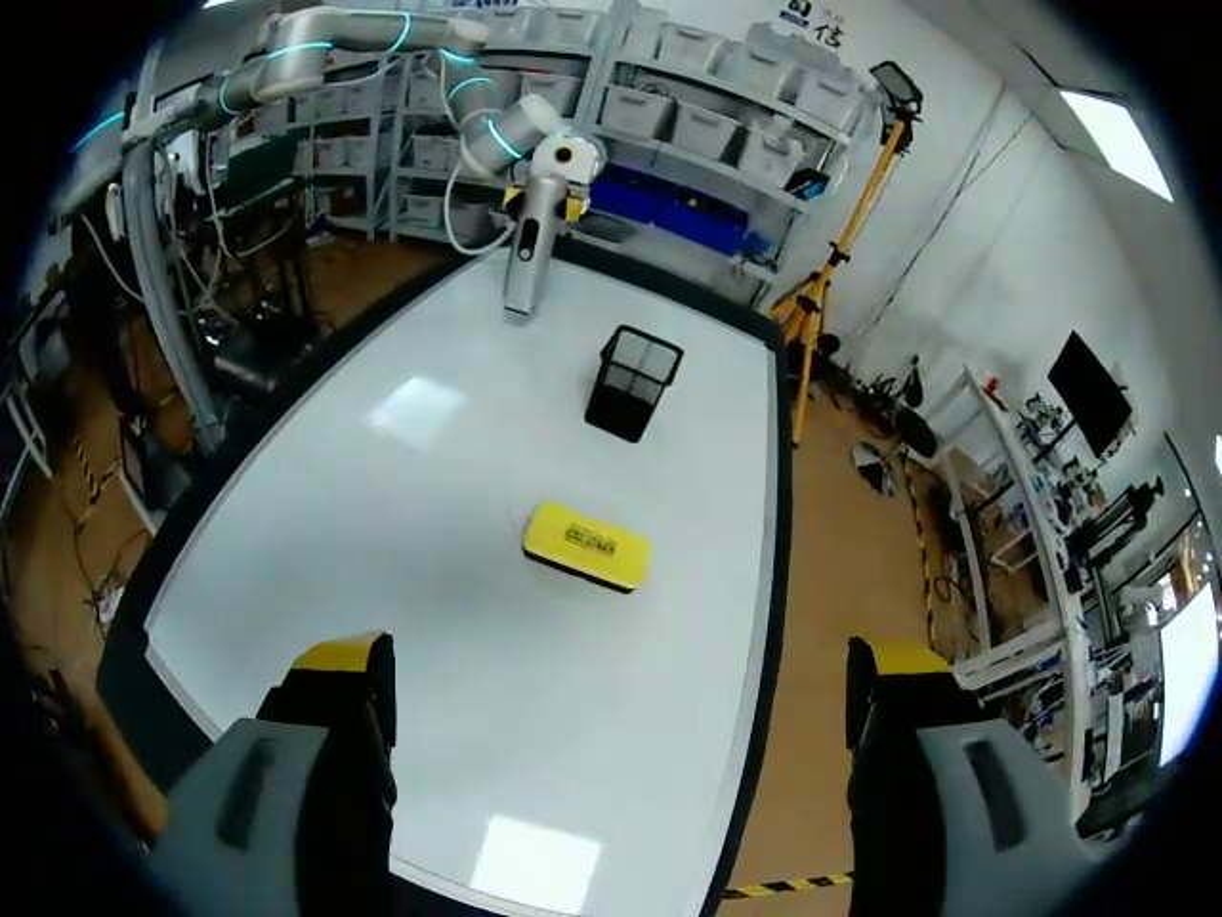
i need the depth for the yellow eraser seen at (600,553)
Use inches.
13.5 in
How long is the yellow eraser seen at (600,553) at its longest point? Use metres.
0.110 m
